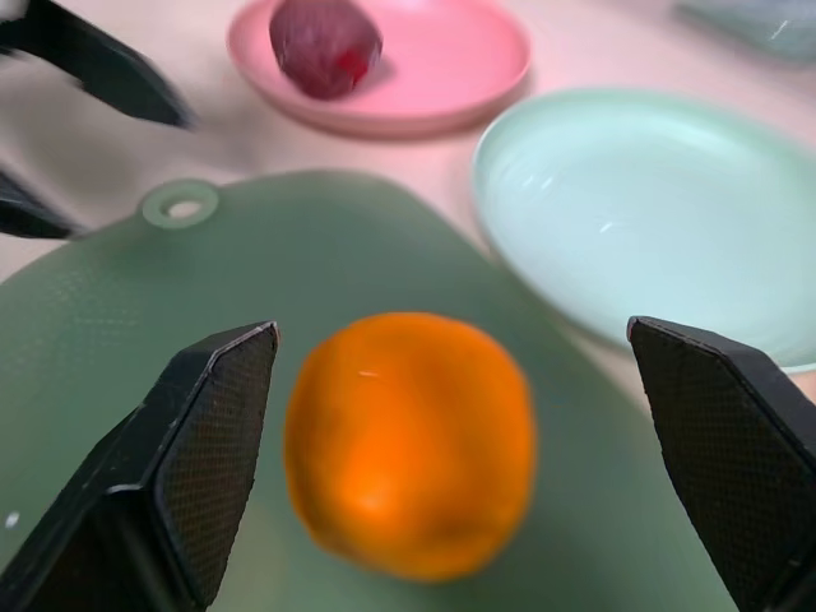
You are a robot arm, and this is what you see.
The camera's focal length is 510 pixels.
Query: I'd like the distance from the camera to the ball.
Result: 10.9 centimeters
Query: the ball, width
Result: 6.0 centimeters
